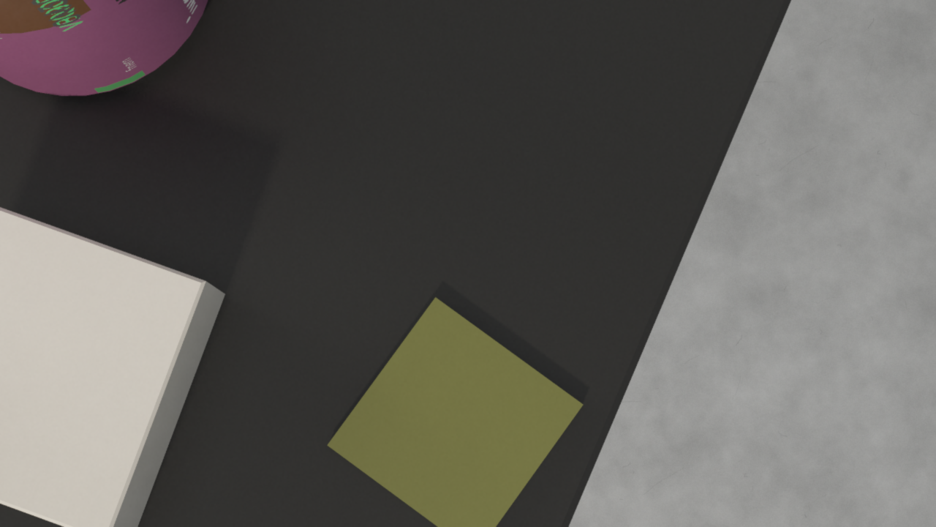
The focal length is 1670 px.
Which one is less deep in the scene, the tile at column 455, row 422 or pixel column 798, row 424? The tile at column 455, row 422.
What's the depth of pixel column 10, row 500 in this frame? 39.4 centimeters.
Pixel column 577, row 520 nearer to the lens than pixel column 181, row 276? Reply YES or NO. NO.
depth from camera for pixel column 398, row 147 43.9 centimeters.
